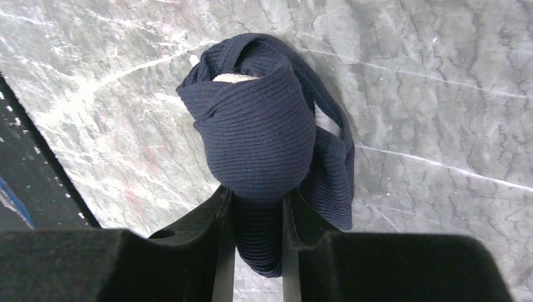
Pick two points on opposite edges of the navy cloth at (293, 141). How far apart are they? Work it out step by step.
Actual size ≈ 6.7 cm
Edge pixels: (212, 173), (347, 121)
Size in the image = √((347 - 212)² + (173 - 121)²) = 145 px
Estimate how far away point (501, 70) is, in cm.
11.0
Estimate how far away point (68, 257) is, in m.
0.03
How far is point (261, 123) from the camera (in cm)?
9.6
